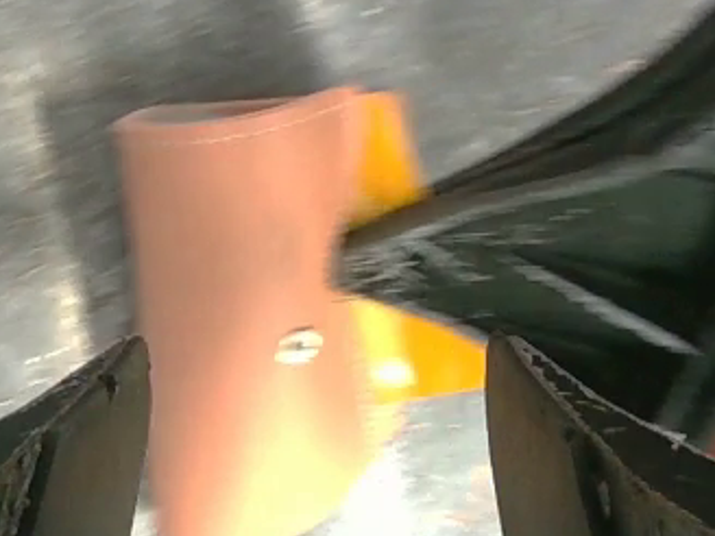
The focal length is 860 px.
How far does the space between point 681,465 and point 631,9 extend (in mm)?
237

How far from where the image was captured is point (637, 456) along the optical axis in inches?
3.71

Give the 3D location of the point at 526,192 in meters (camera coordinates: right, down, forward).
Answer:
(0.033, -0.015, 0.169)

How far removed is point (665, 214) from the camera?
0.165 meters

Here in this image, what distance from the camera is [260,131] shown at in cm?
16.5

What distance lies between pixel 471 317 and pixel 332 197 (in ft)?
0.136

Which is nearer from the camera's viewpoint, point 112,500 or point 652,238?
point 112,500

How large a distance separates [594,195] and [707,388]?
4.4cm

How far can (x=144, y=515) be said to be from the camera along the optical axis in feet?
0.727

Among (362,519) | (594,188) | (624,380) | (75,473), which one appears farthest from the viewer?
(362,519)

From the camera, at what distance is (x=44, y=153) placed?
0.603 feet

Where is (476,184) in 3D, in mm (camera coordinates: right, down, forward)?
(25, -18, 179)

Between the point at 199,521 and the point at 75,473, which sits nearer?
the point at 75,473

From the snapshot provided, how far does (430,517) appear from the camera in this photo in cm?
28.8

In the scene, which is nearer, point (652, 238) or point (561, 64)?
point (652, 238)

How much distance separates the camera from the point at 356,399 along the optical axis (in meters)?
0.213

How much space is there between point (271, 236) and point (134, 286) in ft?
0.156

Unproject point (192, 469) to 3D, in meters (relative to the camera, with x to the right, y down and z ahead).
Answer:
(-0.038, 0.046, 0.194)

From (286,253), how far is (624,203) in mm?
68

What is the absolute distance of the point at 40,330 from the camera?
192 mm

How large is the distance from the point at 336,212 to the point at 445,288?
2.9cm

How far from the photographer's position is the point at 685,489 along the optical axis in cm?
8.4

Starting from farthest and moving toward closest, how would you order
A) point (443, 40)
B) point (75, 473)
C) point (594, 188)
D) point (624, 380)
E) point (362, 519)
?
point (362, 519) > point (443, 40) > point (624, 380) > point (594, 188) > point (75, 473)
